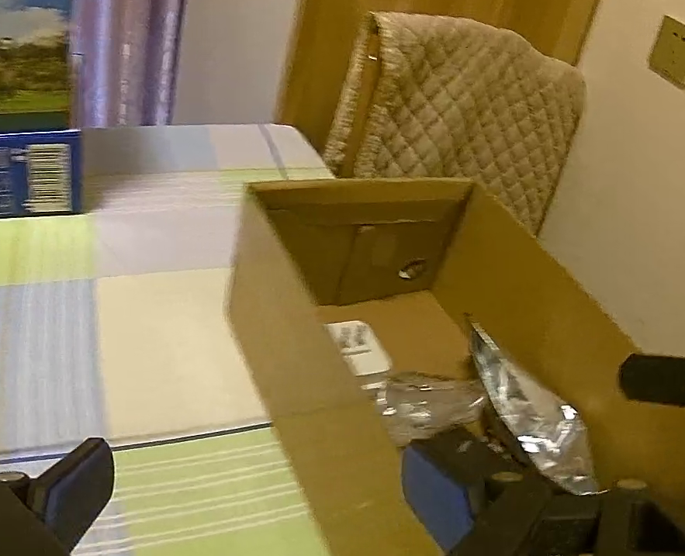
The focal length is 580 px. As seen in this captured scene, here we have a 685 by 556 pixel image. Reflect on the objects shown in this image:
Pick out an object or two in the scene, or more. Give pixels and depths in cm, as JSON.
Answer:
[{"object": "cardboard box", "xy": [277, 312], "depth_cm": 36.2}, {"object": "checked tablecloth", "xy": [28, 312], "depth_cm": 41.5}]

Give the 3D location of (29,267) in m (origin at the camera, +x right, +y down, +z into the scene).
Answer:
(-0.272, -0.011, 0.453)

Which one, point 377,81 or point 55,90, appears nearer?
point 55,90

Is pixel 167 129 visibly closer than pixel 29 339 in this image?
No

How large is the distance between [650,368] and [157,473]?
0.298 m

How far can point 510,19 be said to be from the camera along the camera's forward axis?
0.793 m

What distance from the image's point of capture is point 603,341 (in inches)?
15.27

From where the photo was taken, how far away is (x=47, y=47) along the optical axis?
41.2 cm

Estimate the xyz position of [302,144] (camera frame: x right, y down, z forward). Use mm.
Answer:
(-49, -175, 747)

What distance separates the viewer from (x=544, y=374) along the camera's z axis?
44.4 cm

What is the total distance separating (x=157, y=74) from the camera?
4.670 ft

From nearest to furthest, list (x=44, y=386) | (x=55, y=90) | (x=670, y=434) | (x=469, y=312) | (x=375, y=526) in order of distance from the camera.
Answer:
(x=375, y=526) → (x=670, y=434) → (x=44, y=386) → (x=55, y=90) → (x=469, y=312)

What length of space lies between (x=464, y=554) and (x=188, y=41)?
1421mm

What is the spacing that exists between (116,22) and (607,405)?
4.540 ft

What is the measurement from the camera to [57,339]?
0.405m

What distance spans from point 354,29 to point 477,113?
22.0 centimetres

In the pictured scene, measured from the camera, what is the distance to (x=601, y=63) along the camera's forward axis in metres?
0.846

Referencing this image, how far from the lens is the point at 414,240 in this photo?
0.504 metres
